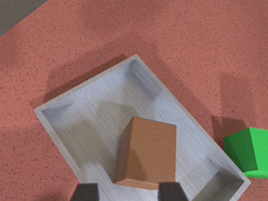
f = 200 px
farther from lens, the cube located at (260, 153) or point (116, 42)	Point (116, 42).
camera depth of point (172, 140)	139 mm.
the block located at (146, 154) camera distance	130 mm.
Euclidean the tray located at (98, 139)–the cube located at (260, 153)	141 mm.
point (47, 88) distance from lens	191 mm.
